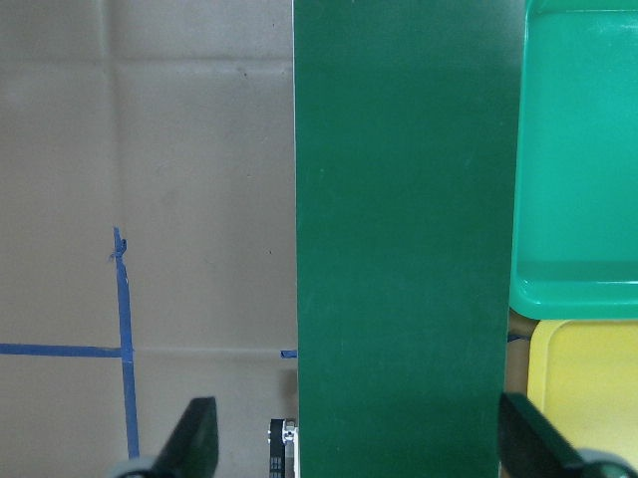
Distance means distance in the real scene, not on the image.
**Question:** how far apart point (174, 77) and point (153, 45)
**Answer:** 30 mm

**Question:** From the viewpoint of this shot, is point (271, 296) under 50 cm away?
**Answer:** yes

